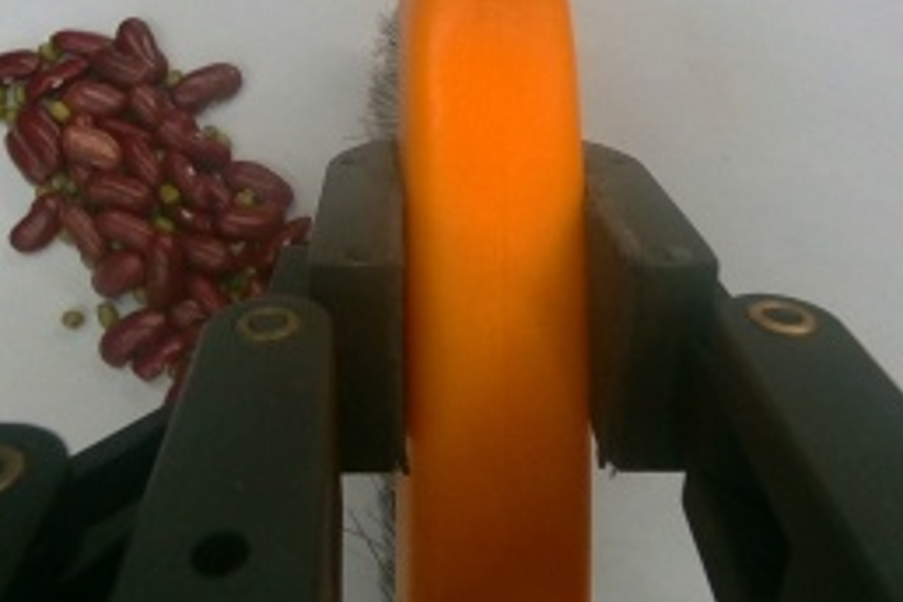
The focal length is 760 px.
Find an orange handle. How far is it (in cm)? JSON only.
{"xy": [491, 491], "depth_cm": 8.3}
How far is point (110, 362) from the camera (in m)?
0.165
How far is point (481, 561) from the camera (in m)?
0.082
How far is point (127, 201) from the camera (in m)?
0.166
